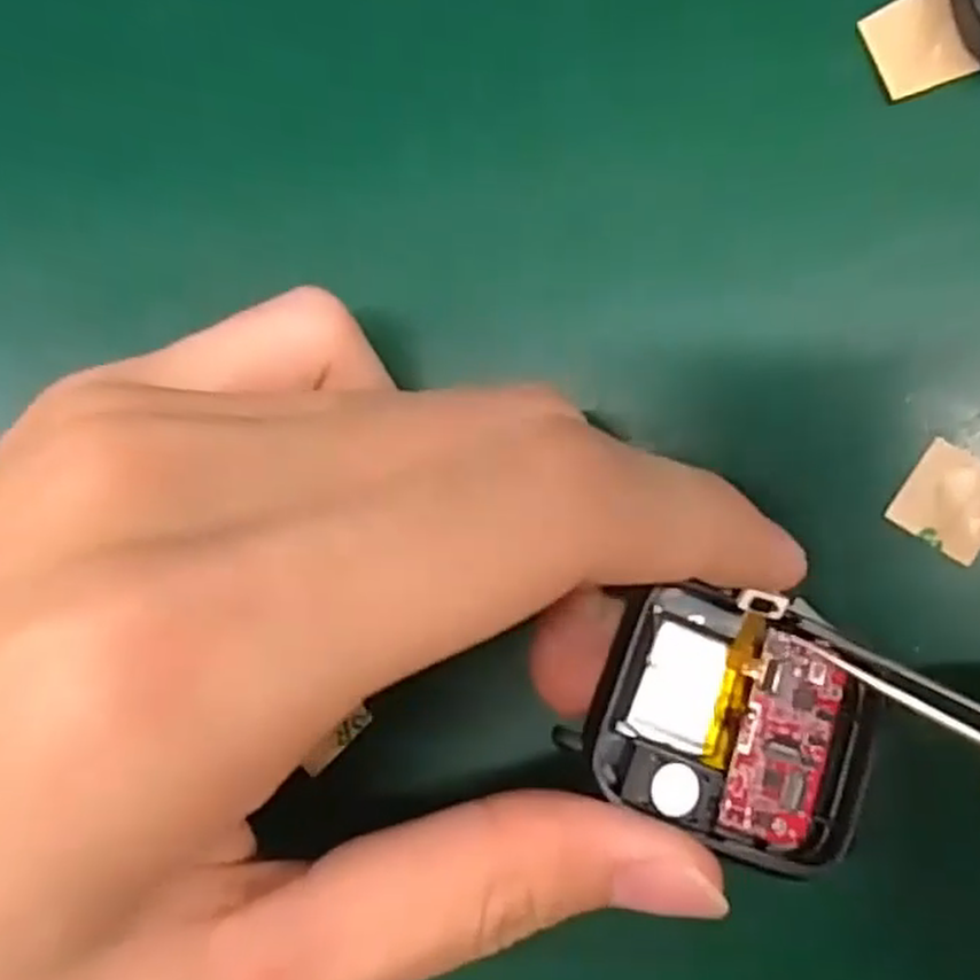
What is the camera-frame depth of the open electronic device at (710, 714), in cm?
13.4
